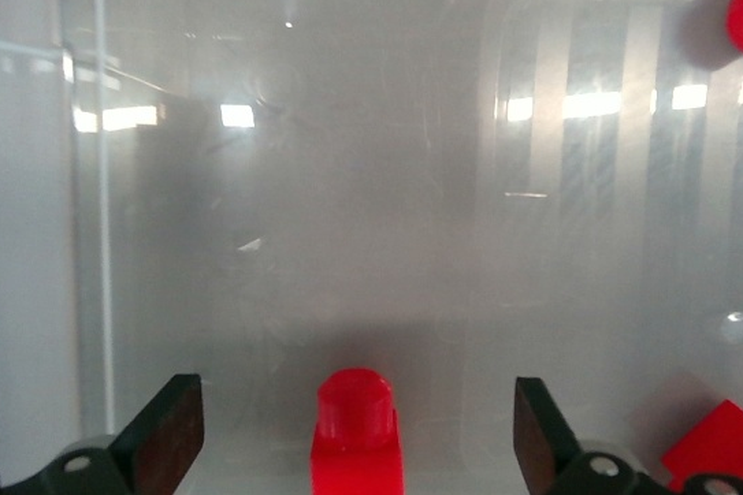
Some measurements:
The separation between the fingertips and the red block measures 2.3 cm.
